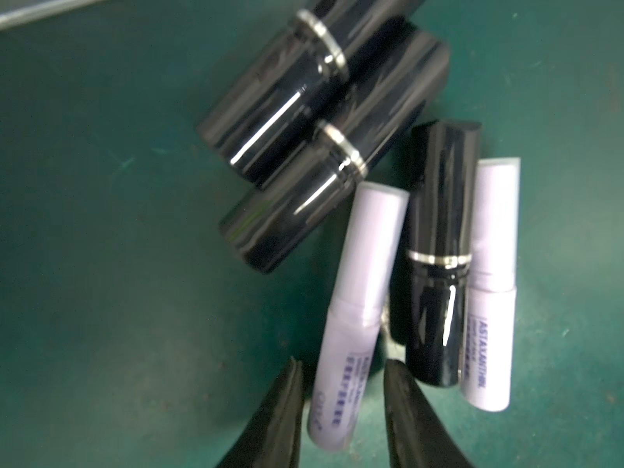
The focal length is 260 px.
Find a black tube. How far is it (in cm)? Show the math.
Pixel: (277, 213)
Endpoints: (316, 126), (366, 173)
Size in pixels = √((366 − 316)² + (173 − 126)²) = 69 px
Actual size ≈ 1.7 cm
Distance = focal length × actual size / size in pixels = 260 × 1.7 / 69 = 6.4 cm
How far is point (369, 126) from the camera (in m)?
0.069
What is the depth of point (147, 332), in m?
0.086
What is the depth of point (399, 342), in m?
0.101
